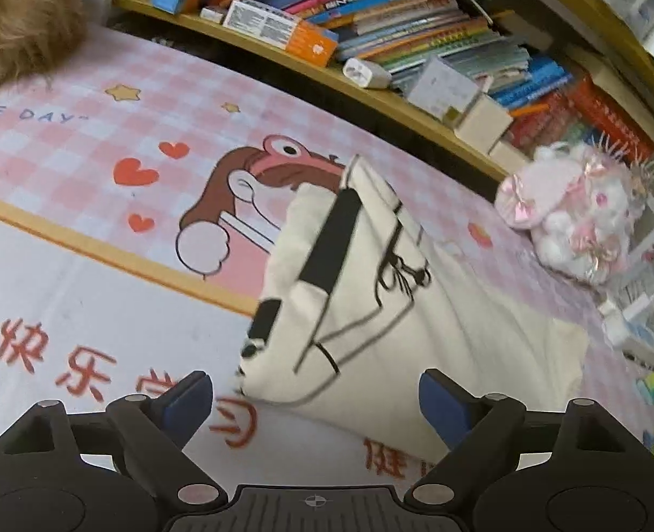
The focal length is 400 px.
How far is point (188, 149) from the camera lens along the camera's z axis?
29.9cm

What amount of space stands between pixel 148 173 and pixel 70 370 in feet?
0.515

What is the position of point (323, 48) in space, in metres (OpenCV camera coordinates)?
(-0.003, -0.273, 0.452)

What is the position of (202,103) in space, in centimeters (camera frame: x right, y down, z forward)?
(-12.1, -16.0, 35.6)

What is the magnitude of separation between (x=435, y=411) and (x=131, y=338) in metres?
0.144

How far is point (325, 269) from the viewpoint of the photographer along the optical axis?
20.6 cm

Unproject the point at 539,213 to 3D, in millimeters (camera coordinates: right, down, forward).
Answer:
(270, -68, 455)

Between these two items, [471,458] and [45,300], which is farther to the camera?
[45,300]

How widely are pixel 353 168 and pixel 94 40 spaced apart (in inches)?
14.99

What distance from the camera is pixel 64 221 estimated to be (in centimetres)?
20.0

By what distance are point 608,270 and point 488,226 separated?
0.220m

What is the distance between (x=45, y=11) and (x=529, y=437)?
0.438m

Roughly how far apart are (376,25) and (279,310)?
0.463 meters

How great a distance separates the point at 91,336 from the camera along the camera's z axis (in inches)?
6.62

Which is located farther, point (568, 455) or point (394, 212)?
point (394, 212)

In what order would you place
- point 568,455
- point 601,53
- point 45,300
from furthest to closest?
point 601,53 > point 45,300 > point 568,455

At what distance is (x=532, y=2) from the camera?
1.488 ft

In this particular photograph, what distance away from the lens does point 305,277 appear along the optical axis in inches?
8.08

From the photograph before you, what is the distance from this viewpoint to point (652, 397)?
0.403 metres

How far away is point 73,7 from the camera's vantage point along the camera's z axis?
28.1cm

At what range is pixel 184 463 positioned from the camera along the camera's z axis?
0.216 ft

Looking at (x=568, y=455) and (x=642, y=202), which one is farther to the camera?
(x=642, y=202)

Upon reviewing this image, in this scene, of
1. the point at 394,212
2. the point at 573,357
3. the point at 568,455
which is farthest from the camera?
the point at 573,357
